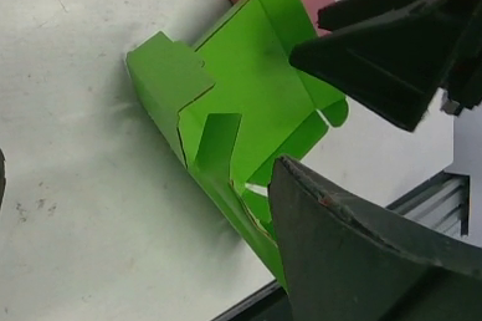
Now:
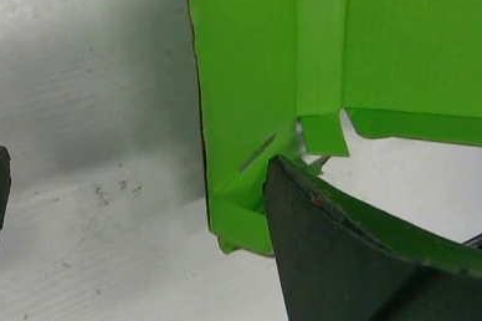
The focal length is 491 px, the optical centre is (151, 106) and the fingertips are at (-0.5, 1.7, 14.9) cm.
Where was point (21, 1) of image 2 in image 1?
out of view
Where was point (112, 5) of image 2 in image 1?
[51, 41]
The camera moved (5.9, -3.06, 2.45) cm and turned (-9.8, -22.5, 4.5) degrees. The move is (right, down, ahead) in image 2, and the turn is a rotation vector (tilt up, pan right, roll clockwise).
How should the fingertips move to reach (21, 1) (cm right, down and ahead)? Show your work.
Same point in image 1: out of view, so can't triangulate
Depth by eye ≈ 19.9 cm
Right of the camera = (x − centre x) × depth ÷ focal length = (21 − 151) × 19.9 ÷ 491 = -5.3 cm
Down from the camera = (y − centre y) × depth ÷ focal length = (1 − 106) × 19.9 ÷ 491 = -4.3 cm
From the fingertips = (right, down, depth) − fingertips = (-5.3, -4.3, 19.9) − (-0.5, 1.7, 14.9) = (-4.8, -6.0, 5.0) cm
Would closing now pinch that exact spot? no
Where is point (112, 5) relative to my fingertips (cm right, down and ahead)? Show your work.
Same point in image 1: (51, 41)
Lens distortion: small
Without the rotation = (51, 41) rotated by (9.8, 22.5, -4.5) degrees = (238, -47)
Parallax in x = 238 − 112 = 126 px
Pixels from centre = 238 − 151 = 87 px
Depth = (focal length × move right − pixels from centre × move ahead) ÷ parallax = (491 × 5.9 − 87 × 2.45) ÷ 126 = (2896.9 − 213.15) ÷ 126 = 2683.75 ÷ 126 = 21.3 cm
Right of the camera = (x − centre x) × depth ÷ focal length = (112 − 151) × 21.3 ÷ 491 = -1.7 cm
Down from the camera = (y − centre y) × depth ÷ focal length = (5 − 106) × 21.3 ÷ 491 = -4.4 cm
From the fingertips = (right, down, depth) − fingertips = (-1.7, -4.4, 21.3) − (-0.5, 1.7, 14.9) = (-1.2, -6.1, 6.4) cm
Would closing now pinch that exact spot? no
